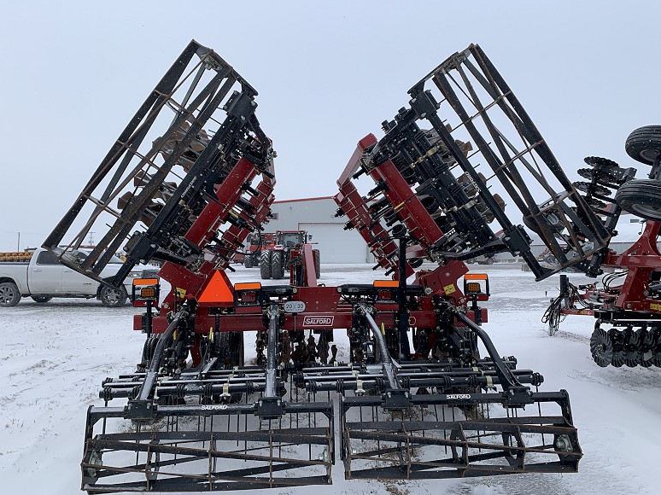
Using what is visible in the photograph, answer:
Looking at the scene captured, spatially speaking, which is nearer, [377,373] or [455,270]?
[377,373]

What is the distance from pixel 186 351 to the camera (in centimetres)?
490

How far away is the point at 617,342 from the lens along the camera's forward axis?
6.21 meters

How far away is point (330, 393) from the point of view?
5.56m

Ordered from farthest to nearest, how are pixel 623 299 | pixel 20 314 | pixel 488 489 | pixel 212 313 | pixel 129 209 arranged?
1. pixel 20 314
2. pixel 623 299
3. pixel 212 313
4. pixel 129 209
5. pixel 488 489

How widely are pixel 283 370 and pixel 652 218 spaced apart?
419cm

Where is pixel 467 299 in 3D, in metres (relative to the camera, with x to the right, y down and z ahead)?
(1.58, 0.60, 5.33)

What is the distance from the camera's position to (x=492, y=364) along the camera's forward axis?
13.9ft

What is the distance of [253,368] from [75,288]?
1109 cm

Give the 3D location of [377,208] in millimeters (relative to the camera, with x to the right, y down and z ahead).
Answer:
(608, -498, 5947)

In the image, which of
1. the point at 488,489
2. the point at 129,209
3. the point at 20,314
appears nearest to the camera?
the point at 488,489

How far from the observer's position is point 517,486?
3495 millimetres

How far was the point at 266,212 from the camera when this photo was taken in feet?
22.2

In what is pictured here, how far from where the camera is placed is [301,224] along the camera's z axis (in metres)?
37.4

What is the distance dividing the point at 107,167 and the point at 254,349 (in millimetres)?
5088

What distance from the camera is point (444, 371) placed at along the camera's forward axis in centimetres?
400

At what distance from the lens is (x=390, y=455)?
3803 millimetres

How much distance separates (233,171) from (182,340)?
6.04 feet

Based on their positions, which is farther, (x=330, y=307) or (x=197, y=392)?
(x=330, y=307)

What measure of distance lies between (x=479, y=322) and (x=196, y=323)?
3211 millimetres

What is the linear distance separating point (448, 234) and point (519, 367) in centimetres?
284

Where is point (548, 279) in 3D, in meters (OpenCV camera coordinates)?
(10.87, 1.60, 23.09)

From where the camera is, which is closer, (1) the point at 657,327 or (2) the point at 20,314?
(1) the point at 657,327
